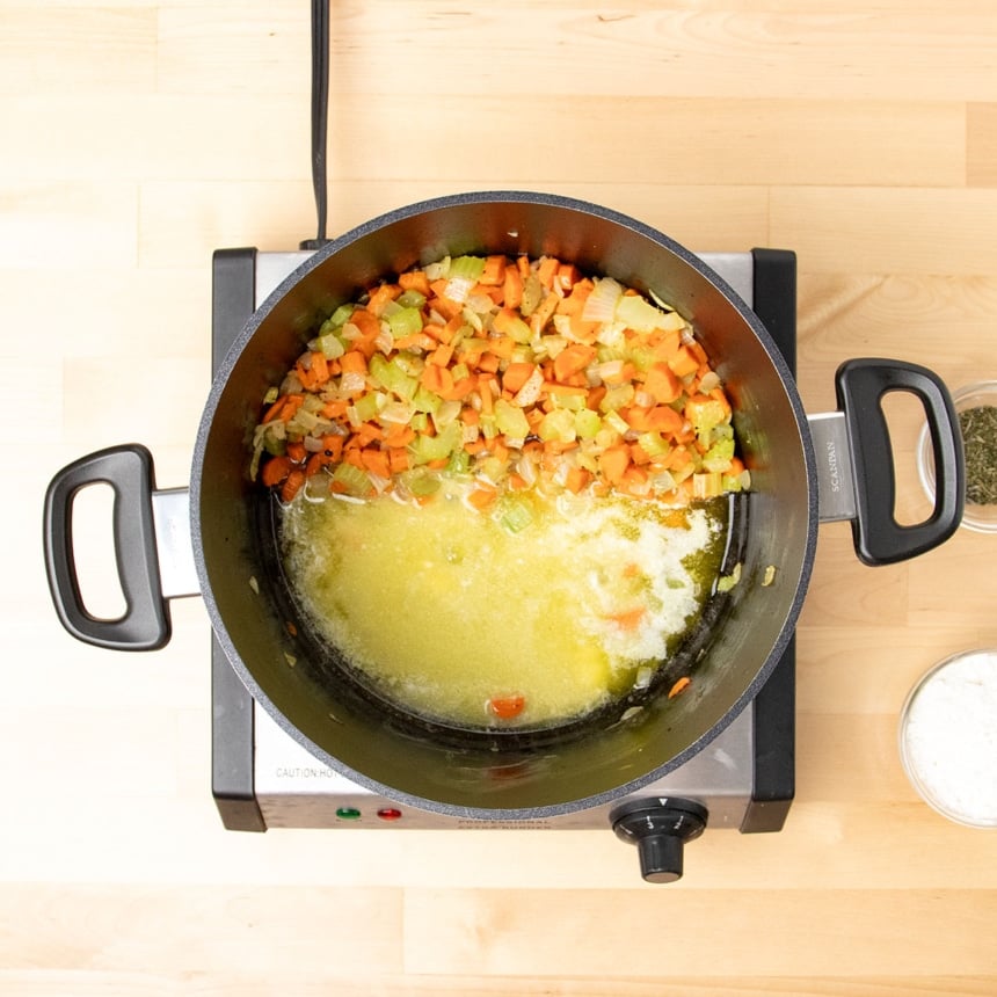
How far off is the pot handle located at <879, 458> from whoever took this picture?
607 mm.
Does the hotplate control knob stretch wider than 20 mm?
Yep.
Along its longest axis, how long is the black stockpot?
374 mm.
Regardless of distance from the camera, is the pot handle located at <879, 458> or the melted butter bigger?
The melted butter.
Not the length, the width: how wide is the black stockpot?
253 mm.
